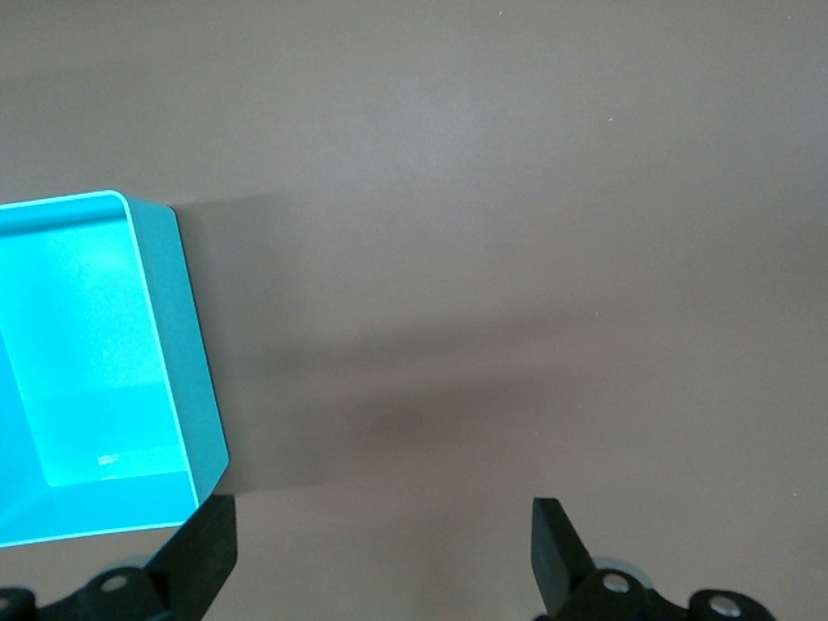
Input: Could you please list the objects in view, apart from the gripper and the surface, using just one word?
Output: Bin
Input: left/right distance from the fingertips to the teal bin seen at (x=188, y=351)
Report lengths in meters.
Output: left: 0.222
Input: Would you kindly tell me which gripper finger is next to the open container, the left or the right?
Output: The left gripper finger is next to the open container, by its lower right corner.
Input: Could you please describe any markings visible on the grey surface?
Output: The grey surface is mostly plain, with a few tiny pale specks scattered across it.
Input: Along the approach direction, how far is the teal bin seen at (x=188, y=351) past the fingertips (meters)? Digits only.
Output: 0.340
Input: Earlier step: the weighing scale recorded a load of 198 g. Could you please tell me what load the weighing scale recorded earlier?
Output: The weighing scale recorded a load of 198 g.
